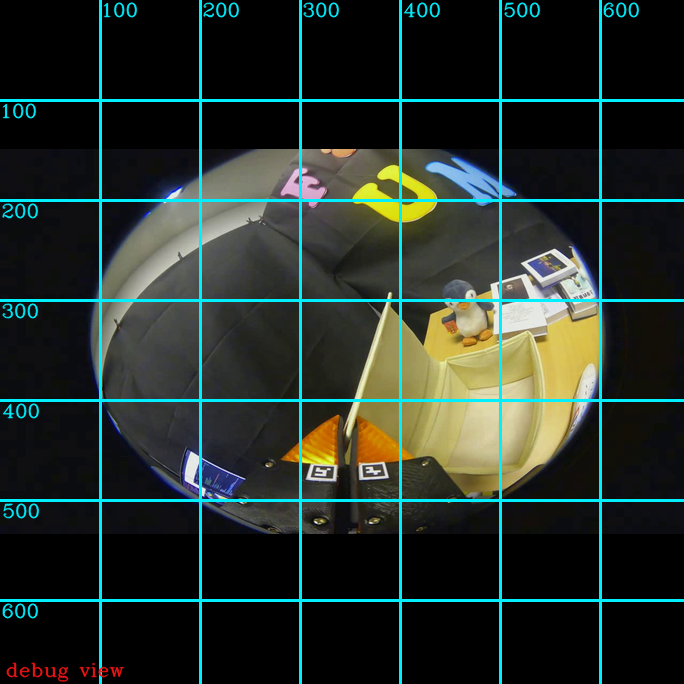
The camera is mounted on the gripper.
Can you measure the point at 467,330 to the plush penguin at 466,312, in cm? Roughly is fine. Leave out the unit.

7

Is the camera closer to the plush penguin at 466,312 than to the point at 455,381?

No.

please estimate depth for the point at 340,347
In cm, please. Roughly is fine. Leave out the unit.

87

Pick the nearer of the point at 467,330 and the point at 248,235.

point at 467,330

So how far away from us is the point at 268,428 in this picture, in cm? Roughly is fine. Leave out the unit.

58

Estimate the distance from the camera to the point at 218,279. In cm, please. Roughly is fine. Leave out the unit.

55

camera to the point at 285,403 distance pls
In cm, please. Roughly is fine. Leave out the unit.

65

